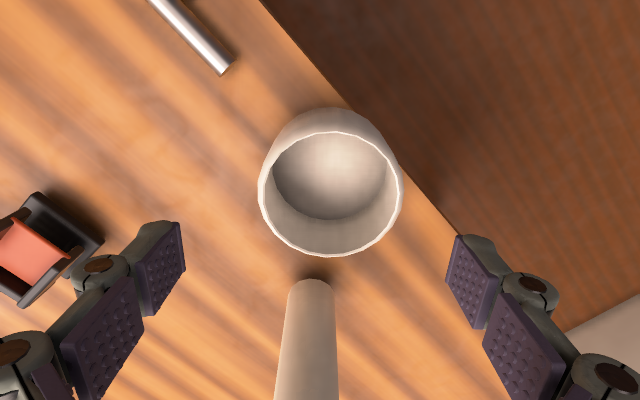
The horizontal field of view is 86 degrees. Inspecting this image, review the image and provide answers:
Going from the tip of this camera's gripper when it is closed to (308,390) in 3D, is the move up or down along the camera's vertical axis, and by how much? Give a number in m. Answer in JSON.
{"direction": "down", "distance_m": 0.086}

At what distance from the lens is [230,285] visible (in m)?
0.310

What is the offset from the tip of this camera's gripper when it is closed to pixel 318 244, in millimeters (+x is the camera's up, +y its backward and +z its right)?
(-11, -105, 0)

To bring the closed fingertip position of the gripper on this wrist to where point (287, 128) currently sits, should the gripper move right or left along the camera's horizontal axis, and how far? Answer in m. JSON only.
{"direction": "left", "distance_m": 0.020}

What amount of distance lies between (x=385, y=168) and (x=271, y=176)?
0.086 metres

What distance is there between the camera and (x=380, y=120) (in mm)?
982

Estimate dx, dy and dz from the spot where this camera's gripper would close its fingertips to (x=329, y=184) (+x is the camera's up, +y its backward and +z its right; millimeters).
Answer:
(32, -127, 8)

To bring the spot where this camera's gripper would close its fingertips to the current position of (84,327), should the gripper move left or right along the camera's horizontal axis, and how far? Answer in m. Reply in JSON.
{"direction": "left", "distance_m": 0.056}

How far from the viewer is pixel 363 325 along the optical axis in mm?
328

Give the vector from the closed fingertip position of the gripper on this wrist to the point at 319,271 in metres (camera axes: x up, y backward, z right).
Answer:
(-0.042, -0.164, 0.001)

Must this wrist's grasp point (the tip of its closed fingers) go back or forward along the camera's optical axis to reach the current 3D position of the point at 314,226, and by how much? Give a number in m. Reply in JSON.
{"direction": "forward", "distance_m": 0.127}

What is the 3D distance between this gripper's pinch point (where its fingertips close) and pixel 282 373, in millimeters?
114

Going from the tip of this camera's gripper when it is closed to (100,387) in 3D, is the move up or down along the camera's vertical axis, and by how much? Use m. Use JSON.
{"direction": "down", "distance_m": 0.028}

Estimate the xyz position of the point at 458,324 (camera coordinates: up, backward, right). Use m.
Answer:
(-0.118, -0.326, 0.131)

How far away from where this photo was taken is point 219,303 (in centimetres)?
31.9

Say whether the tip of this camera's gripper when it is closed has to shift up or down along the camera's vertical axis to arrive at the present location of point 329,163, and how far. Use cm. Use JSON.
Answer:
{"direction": "up", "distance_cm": 4.8}

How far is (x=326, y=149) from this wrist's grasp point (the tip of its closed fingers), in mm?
130

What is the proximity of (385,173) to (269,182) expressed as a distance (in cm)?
8.7

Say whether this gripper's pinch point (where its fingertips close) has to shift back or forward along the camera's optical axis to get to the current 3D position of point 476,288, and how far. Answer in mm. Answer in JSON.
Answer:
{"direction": "back", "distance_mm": 24}

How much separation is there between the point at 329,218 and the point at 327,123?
0.329 ft
